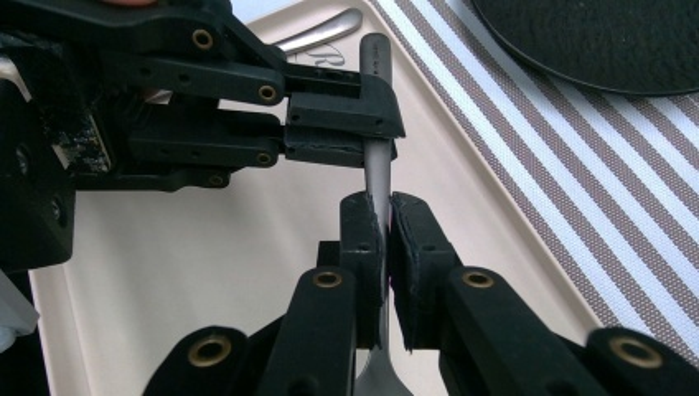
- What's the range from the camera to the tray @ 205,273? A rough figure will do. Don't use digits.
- Twenty-one centimetres.
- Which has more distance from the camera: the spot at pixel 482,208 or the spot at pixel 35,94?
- The spot at pixel 482,208.
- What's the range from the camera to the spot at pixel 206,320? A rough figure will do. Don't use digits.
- Twenty centimetres.
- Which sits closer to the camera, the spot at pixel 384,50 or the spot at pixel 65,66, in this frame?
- The spot at pixel 65,66.
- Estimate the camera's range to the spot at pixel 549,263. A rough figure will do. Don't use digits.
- Twenty centimetres.
